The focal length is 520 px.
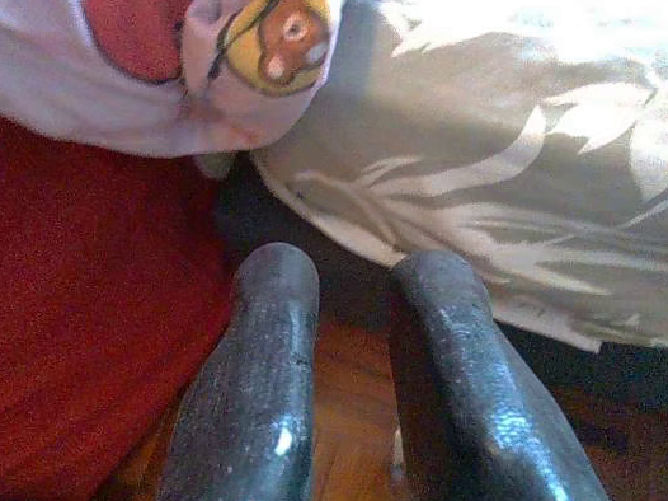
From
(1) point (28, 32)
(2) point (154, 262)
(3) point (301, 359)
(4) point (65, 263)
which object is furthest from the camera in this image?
(2) point (154, 262)

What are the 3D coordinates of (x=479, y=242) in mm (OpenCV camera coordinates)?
(89, -5, 320)

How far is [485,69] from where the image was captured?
25.0cm

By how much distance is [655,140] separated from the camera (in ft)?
0.803

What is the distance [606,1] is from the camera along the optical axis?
0.802ft

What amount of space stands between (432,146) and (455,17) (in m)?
0.063

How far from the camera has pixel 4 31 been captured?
21.8cm

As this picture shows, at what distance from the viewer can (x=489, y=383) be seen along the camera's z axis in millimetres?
61

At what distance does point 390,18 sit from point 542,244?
0.511 ft

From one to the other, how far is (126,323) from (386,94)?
0.335 m

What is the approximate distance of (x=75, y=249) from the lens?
39.3 centimetres

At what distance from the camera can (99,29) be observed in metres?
0.230

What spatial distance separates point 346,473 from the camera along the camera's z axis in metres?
0.567

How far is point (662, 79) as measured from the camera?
0.240 meters

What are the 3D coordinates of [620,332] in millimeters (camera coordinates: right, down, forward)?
(203, 58, 372)

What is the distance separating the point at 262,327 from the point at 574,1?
0.819 ft

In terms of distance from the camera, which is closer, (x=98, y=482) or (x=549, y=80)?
(x=549, y=80)

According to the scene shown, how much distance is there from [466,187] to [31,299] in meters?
0.312

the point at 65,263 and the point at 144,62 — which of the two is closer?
the point at 144,62

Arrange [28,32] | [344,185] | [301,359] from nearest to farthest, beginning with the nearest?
[301,359] < [28,32] < [344,185]

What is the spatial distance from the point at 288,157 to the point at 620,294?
0.748 ft

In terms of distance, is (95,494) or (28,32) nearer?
(28,32)

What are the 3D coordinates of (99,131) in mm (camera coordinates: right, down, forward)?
(-129, -65, 276)
